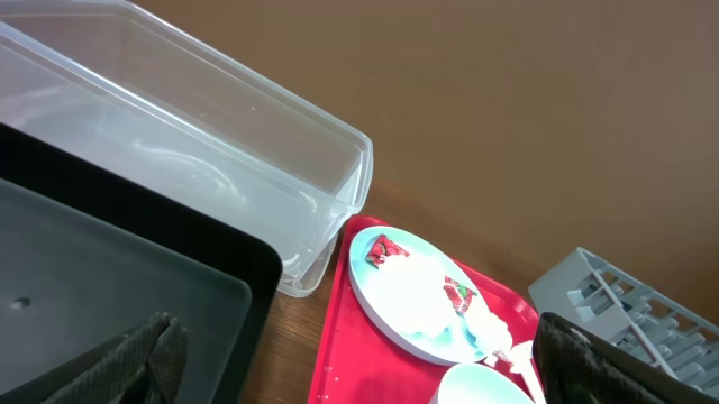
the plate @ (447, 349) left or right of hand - right
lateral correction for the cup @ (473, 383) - right
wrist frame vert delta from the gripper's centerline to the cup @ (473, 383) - down 19 cm
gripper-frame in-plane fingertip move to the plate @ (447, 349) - right 8 cm, then down 21 cm
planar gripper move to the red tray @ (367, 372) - right 1 cm, then down 18 cm
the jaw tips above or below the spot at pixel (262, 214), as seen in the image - below
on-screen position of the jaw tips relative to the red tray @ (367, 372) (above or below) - above
